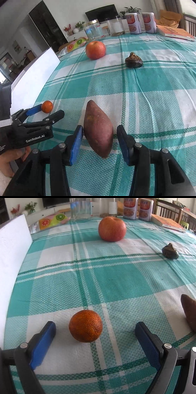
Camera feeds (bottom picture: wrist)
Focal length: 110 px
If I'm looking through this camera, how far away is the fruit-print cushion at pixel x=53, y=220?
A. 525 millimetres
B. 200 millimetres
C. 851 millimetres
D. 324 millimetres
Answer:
D. 324 millimetres
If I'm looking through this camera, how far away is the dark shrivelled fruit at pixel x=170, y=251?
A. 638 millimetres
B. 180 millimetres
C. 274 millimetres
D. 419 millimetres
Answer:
B. 180 millimetres
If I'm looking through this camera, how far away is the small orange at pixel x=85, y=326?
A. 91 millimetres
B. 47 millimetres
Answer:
A. 91 millimetres
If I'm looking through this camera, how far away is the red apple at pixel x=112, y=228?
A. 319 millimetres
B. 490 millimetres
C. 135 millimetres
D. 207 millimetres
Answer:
D. 207 millimetres
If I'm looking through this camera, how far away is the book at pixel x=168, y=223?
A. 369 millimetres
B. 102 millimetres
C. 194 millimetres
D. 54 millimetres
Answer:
A. 369 millimetres
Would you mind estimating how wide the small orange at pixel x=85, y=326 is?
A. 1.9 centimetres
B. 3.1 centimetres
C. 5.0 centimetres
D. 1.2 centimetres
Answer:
B. 3.1 centimetres
